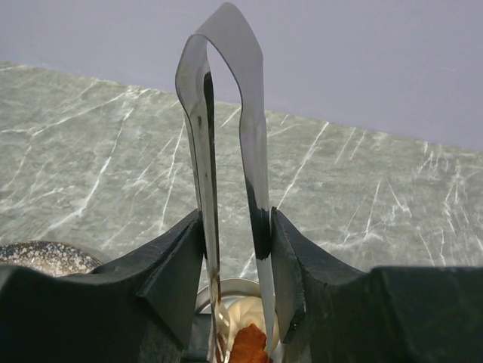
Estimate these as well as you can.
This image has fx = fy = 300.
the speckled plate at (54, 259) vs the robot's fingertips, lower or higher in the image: lower
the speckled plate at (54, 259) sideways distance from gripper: left: 0.220 meters
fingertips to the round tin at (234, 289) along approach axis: 0.027 meters
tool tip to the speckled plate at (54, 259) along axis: 0.065 meters
